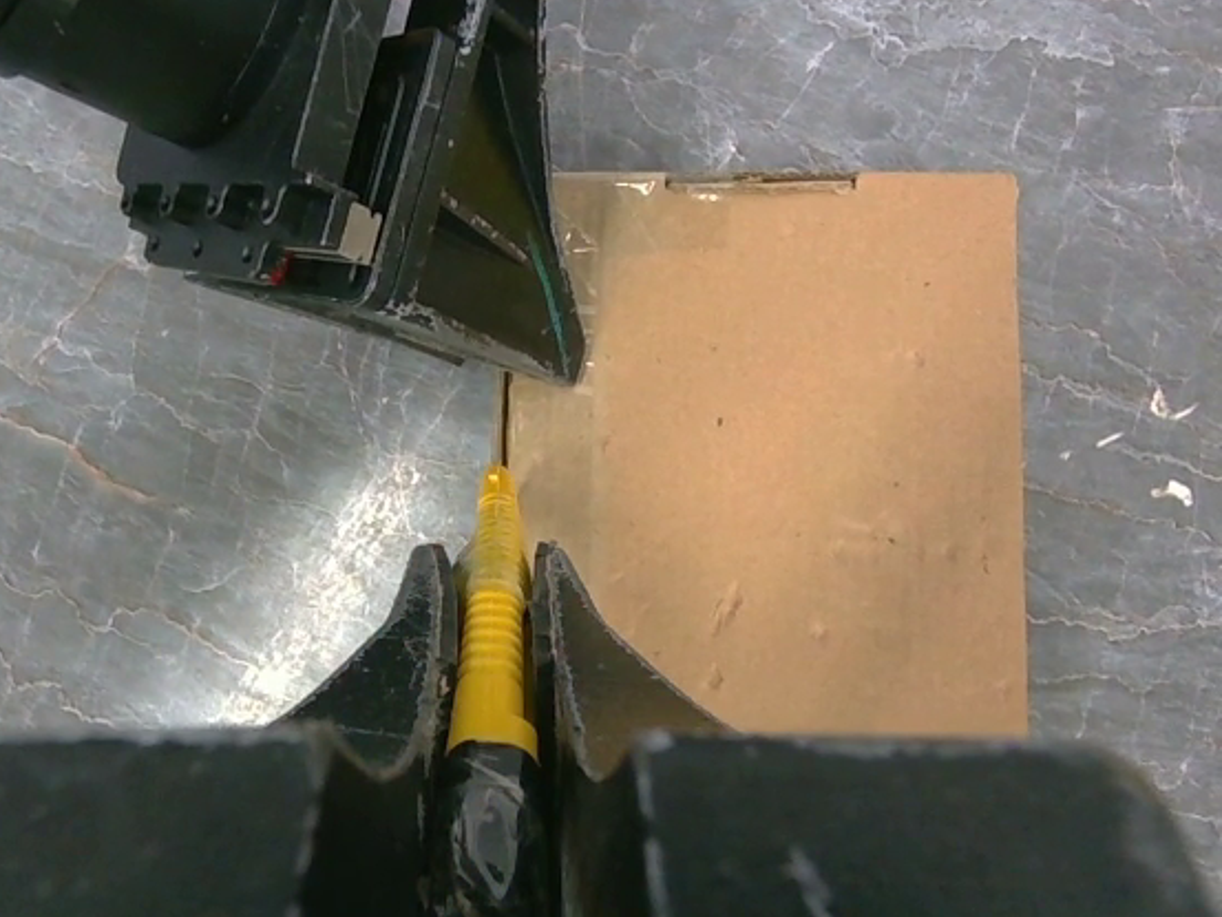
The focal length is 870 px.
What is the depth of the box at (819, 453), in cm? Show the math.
Real size ≈ 12.8 cm
Endpoints: (511, 456), (1021, 452)
Size in the image = √((1021 − 511)² + (456 − 452)²) = 510 px
Depth = focal length × real size / size in the image = 870 × 12.8 / 510 = 21.8 cm
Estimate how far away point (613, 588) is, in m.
0.219
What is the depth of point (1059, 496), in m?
0.242
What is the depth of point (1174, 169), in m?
0.250
